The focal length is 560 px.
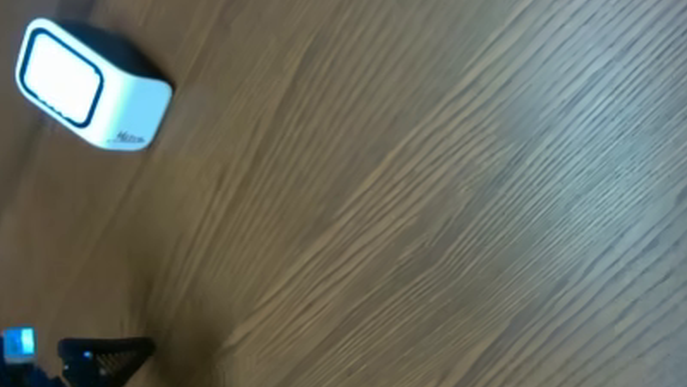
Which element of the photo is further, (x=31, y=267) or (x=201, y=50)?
(x=31, y=267)

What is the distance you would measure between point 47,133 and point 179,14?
0.28 meters

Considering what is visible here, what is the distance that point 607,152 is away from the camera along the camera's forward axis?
0.36 meters

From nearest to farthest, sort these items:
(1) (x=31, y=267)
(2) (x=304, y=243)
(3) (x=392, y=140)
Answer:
(3) (x=392, y=140), (2) (x=304, y=243), (1) (x=31, y=267)

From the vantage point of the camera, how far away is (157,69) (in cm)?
59.8

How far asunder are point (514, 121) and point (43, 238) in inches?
25.46

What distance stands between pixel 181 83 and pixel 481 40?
31.7cm

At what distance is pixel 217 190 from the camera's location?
57.4cm

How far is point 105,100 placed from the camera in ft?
1.81

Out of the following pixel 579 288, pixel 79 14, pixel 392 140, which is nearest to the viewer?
pixel 579 288

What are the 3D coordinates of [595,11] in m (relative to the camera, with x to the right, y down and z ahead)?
(0.165, -0.119, 0.359)

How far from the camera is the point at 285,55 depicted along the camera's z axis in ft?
1.65

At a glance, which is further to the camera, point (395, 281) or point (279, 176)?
point (279, 176)

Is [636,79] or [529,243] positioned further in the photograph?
[529,243]

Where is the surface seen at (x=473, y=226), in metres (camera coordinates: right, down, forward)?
(0.101, 0.025, 0.424)

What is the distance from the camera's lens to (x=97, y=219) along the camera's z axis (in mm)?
692

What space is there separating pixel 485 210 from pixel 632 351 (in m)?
0.14

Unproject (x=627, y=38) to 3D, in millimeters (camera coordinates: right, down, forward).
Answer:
(183, -100, 350)

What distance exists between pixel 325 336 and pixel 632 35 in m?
0.35

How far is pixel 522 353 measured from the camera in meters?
0.41

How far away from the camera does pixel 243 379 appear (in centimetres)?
59.0

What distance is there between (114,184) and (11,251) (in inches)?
10.64

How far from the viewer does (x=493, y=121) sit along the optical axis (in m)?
0.41
